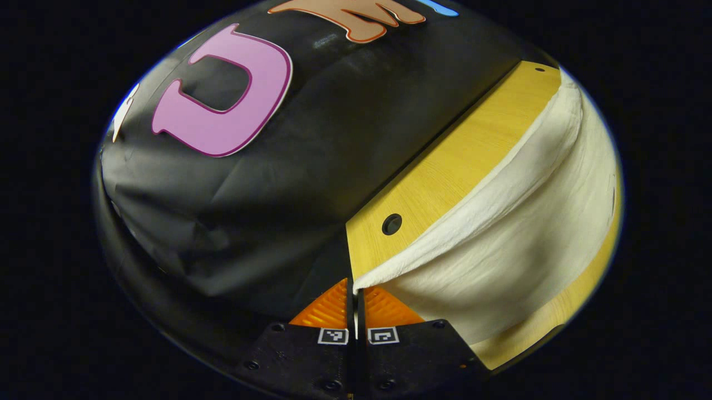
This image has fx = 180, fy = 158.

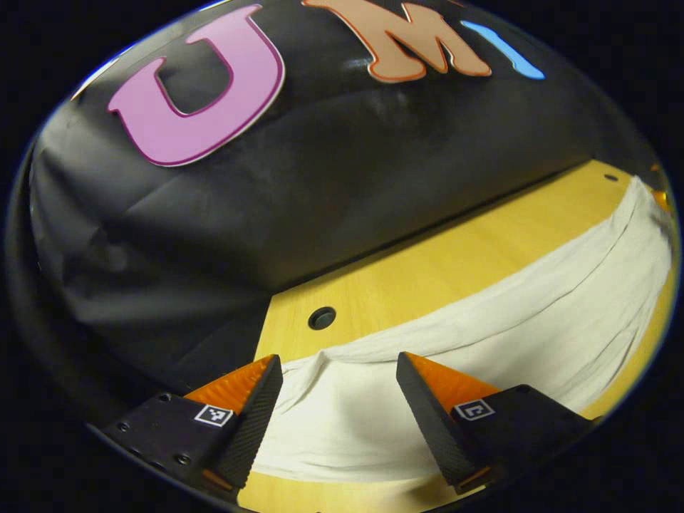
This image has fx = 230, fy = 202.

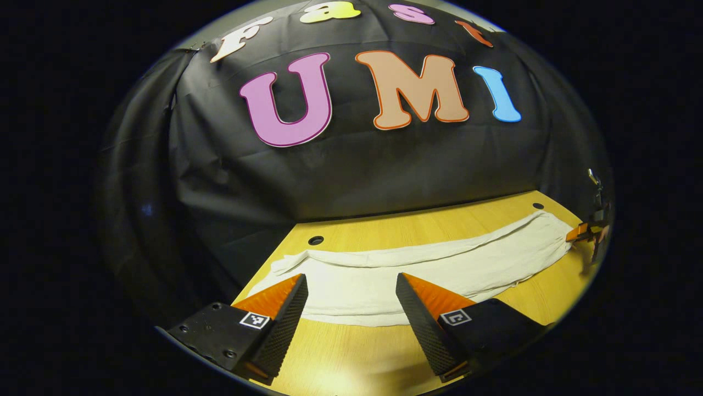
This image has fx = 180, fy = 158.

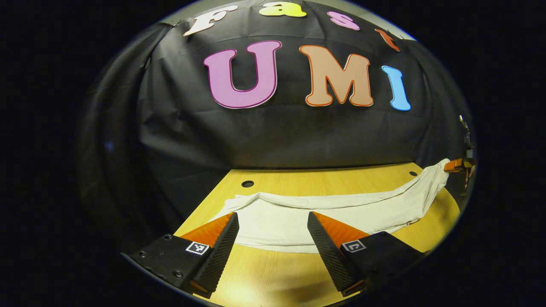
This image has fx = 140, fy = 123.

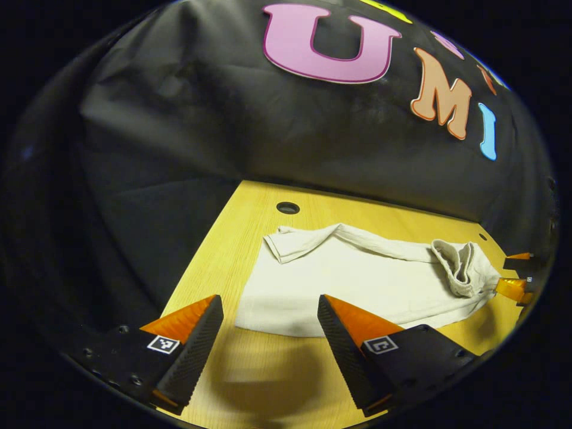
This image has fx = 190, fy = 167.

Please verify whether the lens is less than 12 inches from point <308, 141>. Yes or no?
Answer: No.
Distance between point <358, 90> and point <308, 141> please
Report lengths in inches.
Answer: 7.6 inches.
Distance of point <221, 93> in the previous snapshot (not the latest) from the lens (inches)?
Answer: 17.4 inches.
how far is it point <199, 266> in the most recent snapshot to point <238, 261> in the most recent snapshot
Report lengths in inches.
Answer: 2.4 inches.
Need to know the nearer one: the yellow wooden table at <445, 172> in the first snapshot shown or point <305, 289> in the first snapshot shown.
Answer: The yellow wooden table at <445, 172> in the first snapshot shown.
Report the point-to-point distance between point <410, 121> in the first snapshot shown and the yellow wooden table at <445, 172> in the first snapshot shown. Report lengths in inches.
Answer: 5.3 inches.
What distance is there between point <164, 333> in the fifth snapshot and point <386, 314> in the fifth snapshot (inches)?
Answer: 10.7 inches.
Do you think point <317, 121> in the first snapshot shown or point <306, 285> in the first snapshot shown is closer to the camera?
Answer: Point <317, 121> in the first snapshot shown.
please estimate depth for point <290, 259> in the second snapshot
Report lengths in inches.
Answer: 14.3 inches.
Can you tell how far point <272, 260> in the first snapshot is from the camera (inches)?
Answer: 16.3 inches.
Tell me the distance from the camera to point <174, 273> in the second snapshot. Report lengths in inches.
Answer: 12.7 inches.
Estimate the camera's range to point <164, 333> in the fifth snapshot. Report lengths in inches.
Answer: 2.8 inches.
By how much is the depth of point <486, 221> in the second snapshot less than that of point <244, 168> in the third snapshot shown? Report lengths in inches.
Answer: 5.4 inches.
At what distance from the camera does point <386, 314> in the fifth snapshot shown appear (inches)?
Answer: 8.3 inches.
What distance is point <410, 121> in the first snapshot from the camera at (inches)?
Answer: 12.0 inches.
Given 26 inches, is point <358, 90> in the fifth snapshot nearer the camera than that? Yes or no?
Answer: Yes.
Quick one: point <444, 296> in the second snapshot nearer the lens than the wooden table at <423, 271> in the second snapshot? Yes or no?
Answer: Yes.
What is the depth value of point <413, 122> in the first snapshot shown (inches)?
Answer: 12.1 inches.
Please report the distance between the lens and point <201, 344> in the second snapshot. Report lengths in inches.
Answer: 16.6 inches.
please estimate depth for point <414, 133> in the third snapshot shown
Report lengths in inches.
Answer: 17.3 inches.
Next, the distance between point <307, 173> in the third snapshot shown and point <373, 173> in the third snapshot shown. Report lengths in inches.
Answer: 8.0 inches.
